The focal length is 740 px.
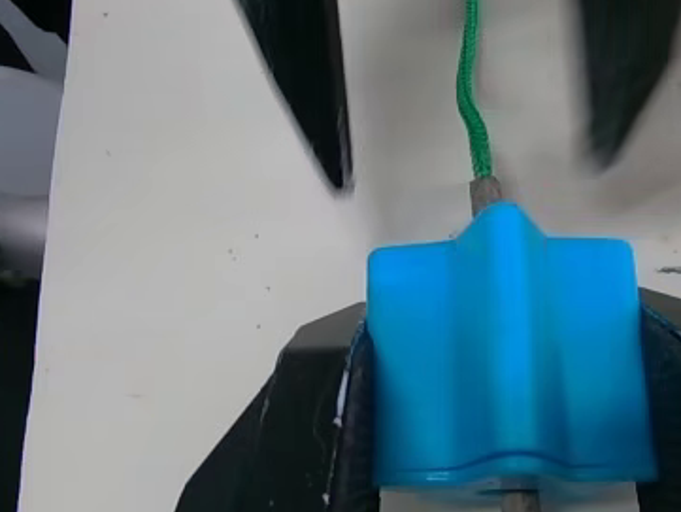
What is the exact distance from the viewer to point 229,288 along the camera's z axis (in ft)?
0.382

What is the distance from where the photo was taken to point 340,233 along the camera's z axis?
0.114 meters

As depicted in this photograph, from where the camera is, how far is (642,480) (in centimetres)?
7.2

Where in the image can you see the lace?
[474,27]

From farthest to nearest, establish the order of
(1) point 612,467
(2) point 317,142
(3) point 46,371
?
1. (3) point 46,371
2. (2) point 317,142
3. (1) point 612,467

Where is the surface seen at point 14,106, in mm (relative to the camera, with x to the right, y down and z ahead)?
(-132, -61, 317)

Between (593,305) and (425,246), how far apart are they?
20 mm

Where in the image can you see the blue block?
[512,365]

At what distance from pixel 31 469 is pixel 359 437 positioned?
64 millimetres

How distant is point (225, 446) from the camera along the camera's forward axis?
0.228ft

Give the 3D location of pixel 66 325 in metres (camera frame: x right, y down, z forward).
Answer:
(-0.043, 0.011, 0.123)

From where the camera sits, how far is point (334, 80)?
3.75 inches

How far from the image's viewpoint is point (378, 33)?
127 millimetres

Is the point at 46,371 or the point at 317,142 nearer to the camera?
the point at 317,142

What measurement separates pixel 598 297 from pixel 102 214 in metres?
0.085

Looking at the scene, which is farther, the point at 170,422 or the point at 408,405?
the point at 170,422

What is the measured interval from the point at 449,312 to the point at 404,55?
0.057 meters

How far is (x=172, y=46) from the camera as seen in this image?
141 mm

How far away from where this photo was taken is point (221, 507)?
0.208 feet
